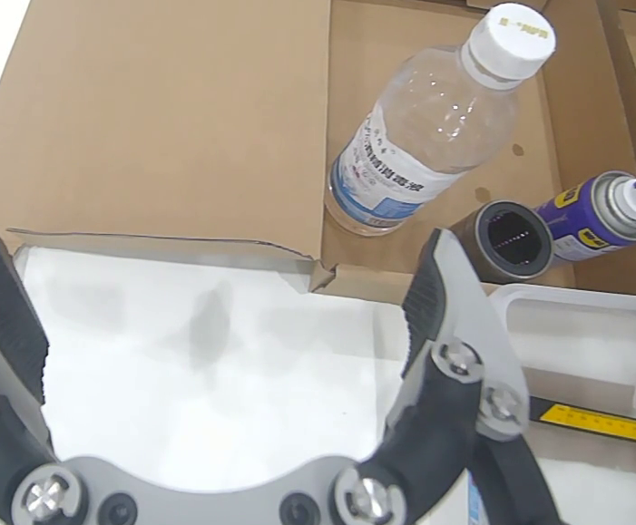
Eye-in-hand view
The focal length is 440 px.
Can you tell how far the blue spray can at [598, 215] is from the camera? 11.3 in.
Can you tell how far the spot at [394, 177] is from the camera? 10.0 in.
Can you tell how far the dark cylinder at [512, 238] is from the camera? 12.3 in.
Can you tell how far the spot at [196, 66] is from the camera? 12.0 in.
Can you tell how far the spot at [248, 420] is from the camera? 11.7 in.
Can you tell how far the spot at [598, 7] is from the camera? 14.8 in.
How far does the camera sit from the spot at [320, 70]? 11.8 in.
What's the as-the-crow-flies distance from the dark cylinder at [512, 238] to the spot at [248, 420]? 8.2 in.
